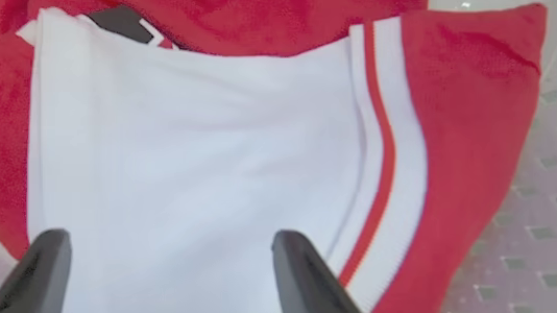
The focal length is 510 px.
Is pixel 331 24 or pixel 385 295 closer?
pixel 385 295

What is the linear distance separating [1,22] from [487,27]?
0.14 meters

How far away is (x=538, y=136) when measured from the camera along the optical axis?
7.03 inches

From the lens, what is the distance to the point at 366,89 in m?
0.16

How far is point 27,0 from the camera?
6.21 inches

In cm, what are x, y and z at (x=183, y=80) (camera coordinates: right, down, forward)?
(-2.9, -2.3, 15.7)

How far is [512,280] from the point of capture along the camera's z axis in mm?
153

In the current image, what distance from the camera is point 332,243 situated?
142 mm

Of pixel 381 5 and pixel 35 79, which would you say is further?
pixel 381 5

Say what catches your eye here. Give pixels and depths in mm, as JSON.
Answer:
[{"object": "large white panel", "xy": [176, 170], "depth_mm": 144}]

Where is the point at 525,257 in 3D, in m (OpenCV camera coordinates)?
(0.066, 0.028, 0.155)

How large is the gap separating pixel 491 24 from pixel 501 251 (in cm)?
6.4

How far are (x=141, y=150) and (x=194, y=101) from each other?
0.02 metres

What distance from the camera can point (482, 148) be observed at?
151 mm

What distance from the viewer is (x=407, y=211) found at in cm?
14.5

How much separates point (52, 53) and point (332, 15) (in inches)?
3.41

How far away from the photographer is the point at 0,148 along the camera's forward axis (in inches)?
5.44
